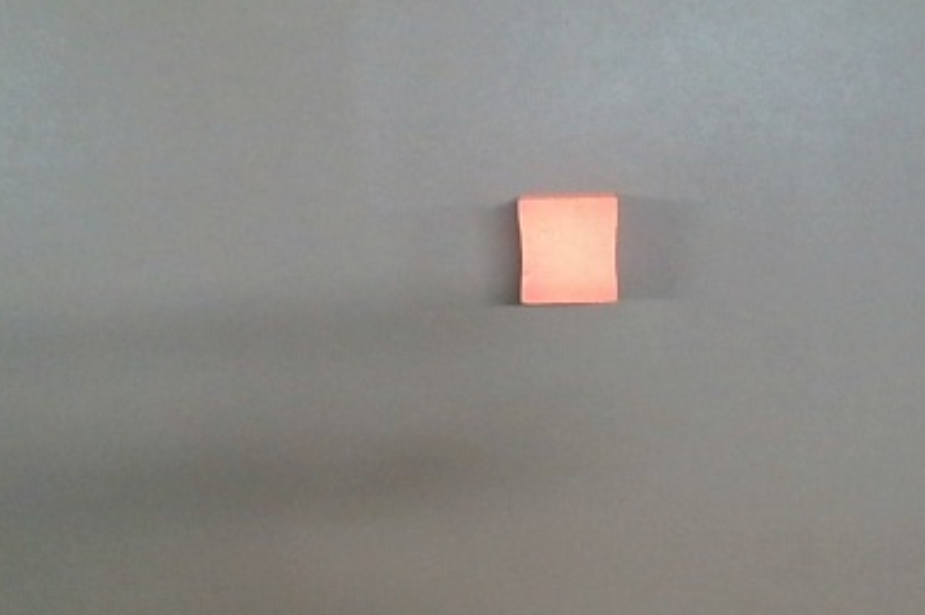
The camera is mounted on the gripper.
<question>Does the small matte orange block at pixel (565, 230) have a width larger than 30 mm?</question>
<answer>Yes</answer>
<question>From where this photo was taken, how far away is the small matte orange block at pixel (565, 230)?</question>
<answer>57.5 cm</answer>
